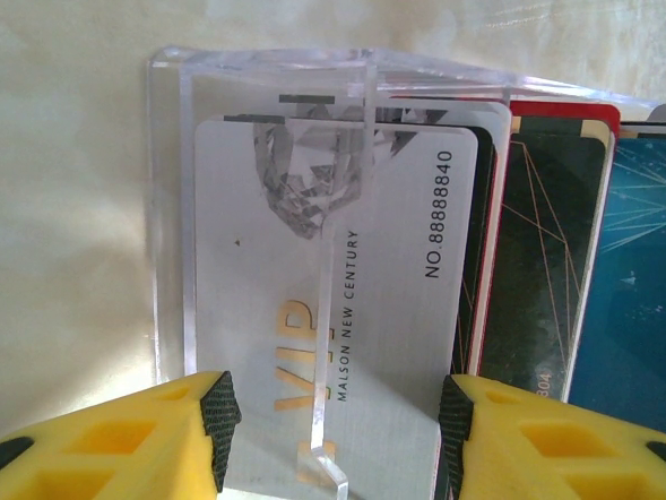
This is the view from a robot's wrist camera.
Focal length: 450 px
<question>How far ahead along the tool axis is the blue card located at 647,287 from the TCP? Report lengths in inches. Roughly is fine. Spell it out.</question>
<answer>one inch</answer>
<question>Sideways adjustment for the blue card located at 647,287? Report lengths in inches. Roughly is fine. Spell it out.</question>
<answer>right by three inches</answer>
